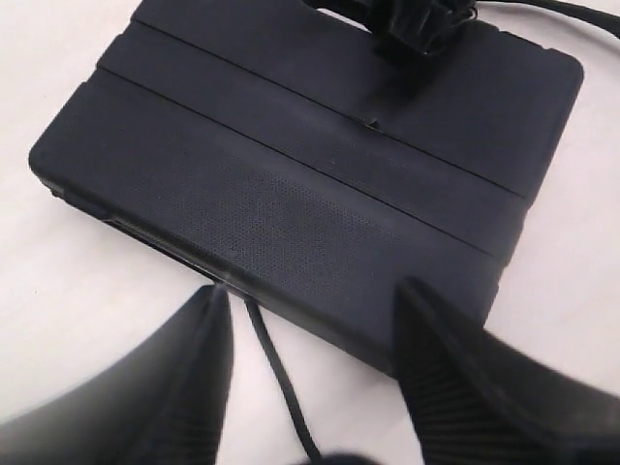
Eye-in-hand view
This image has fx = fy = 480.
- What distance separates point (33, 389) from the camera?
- Roughly 11.8 inches from the viewpoint.
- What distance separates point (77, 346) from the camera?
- Roughly 12.0 inches from the viewpoint.
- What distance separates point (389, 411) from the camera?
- Roughly 11.2 inches from the viewpoint.
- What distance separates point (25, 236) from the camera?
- Roughly 13.0 inches from the viewpoint.
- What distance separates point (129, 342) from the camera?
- Roughly 12.0 inches from the viewpoint.
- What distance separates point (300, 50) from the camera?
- Roughly 11.4 inches from the viewpoint.
